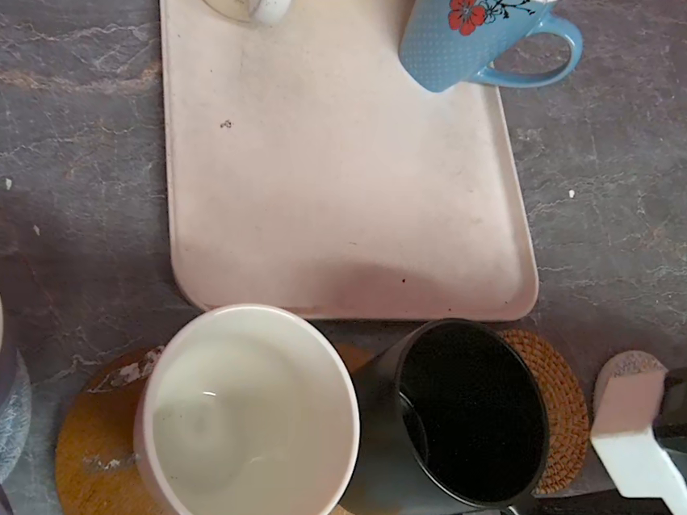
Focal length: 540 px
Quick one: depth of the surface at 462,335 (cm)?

Roughly 26.5 cm

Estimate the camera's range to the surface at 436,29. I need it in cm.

Roughly 40.9 cm

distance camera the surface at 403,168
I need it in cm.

Roughly 41.8 cm

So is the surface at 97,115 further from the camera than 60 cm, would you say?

No

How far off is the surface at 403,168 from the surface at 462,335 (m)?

Roughly 0.181 m

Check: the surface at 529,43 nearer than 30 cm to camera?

No

